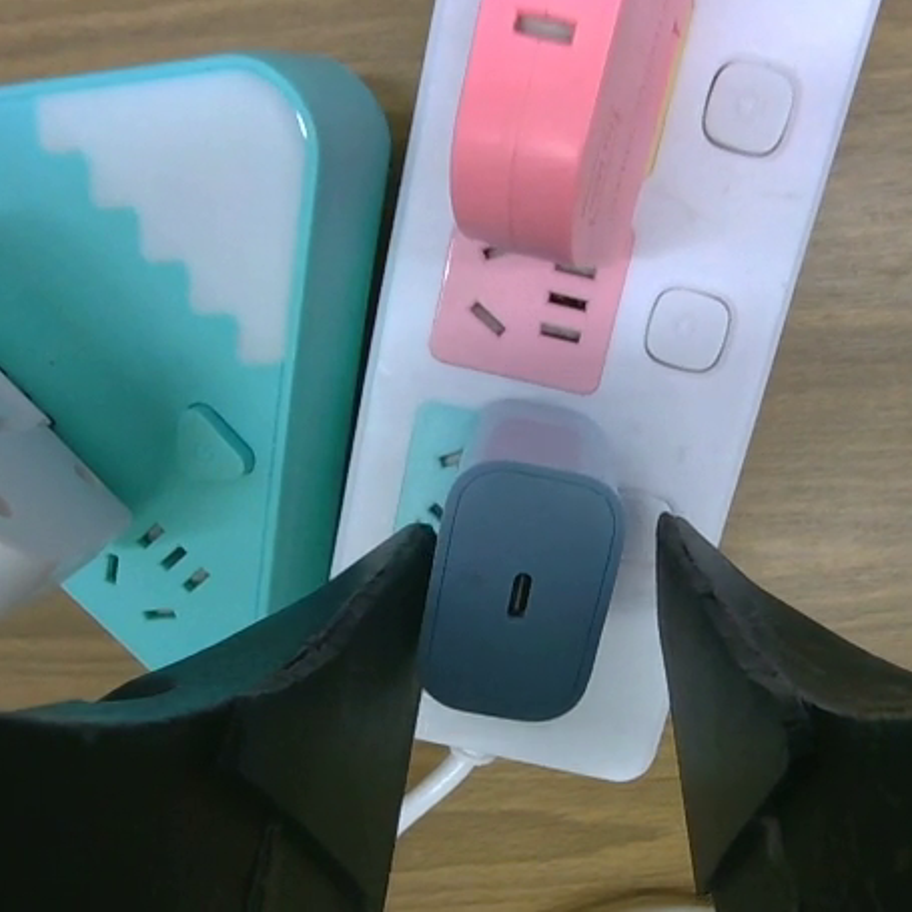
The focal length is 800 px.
Input: Is the plug at (532, 530) sitting left or right of the power strip at (670, 371) in the photo?
Output: left
Input: Quick check: is the plug at (532, 530) less than 1cm wide?
Output: nope
Input: Assuming the power strip at (670, 371) stays put, should the plug at (532, 530) be carried down or up in the picture to reach it?
Output: up
